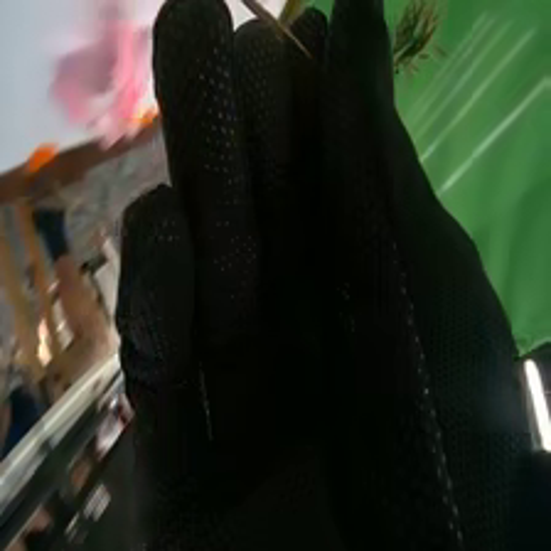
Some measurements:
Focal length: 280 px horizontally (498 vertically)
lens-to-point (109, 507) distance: 0.621 meters.
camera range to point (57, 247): 1.353 meters.
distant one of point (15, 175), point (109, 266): Point (109, 266).
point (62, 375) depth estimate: 0.816 meters.
